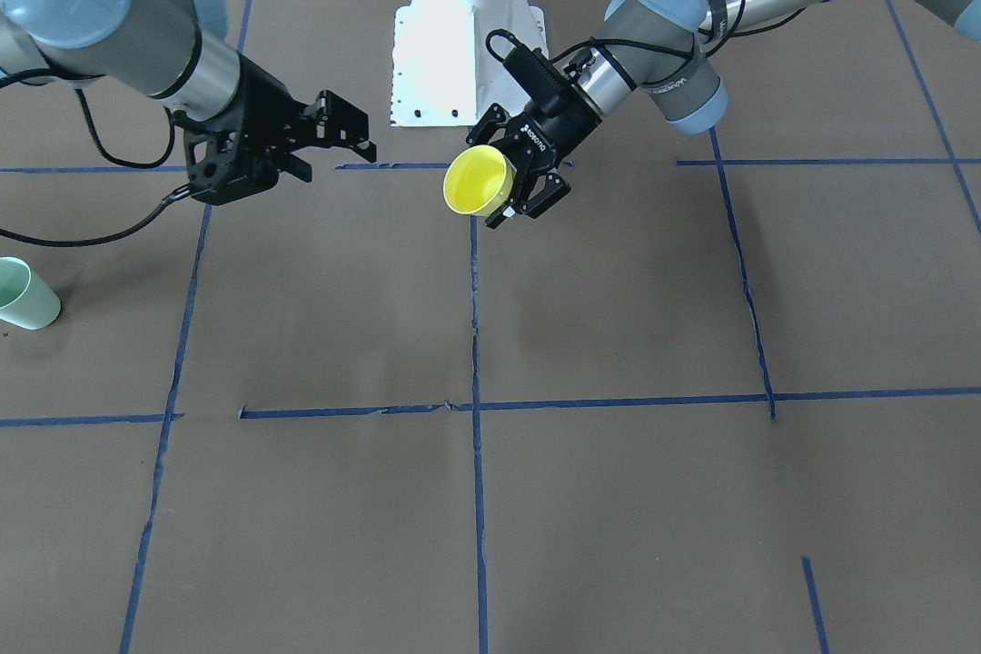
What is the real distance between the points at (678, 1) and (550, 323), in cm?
42.8
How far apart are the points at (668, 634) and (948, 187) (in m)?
0.838
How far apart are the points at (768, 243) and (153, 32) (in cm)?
82.7
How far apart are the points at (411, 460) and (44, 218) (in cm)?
66.1
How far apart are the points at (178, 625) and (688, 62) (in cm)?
85.4
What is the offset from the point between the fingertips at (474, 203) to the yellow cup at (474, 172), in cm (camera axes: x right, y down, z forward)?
-0.1, -3.9, 0.9
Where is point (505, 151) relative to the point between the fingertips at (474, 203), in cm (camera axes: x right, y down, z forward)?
3.8, -5.6, -2.3
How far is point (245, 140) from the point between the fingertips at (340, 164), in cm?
14.0
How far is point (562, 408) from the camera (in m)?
0.838
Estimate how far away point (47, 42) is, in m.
0.446
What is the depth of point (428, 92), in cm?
103.7
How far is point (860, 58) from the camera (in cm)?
113.1
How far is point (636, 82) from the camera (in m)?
0.681
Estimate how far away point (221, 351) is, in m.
0.851
